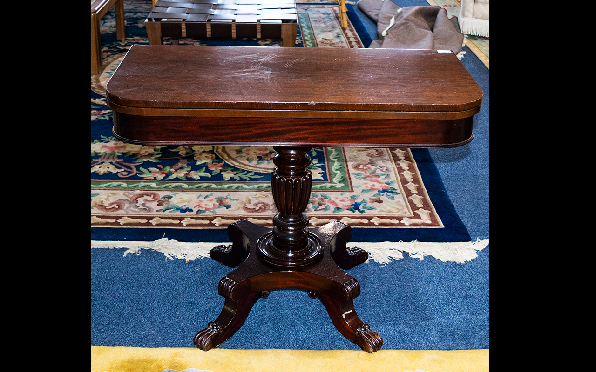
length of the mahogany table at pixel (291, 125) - 0.9 metres
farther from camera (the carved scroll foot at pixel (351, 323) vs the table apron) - the carved scroll foot
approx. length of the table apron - 0.9 metres
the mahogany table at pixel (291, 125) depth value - 2.0 metres
